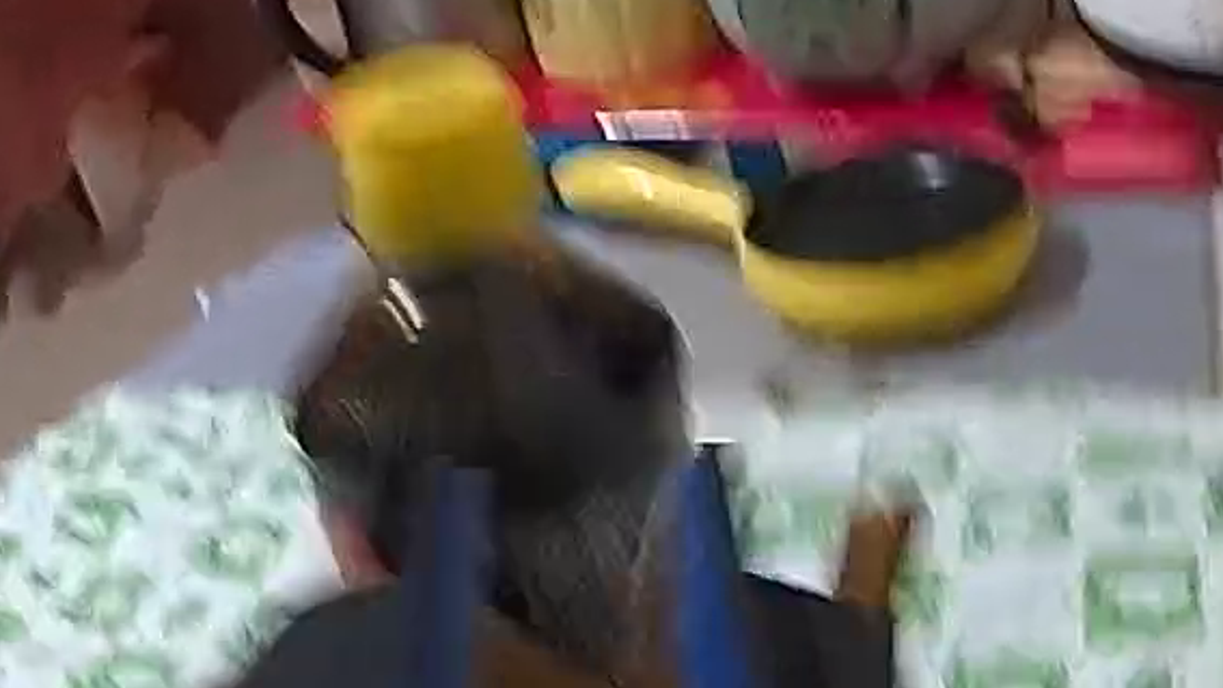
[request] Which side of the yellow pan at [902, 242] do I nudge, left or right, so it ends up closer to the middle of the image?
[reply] Right
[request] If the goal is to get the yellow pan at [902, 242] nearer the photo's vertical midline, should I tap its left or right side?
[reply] Right
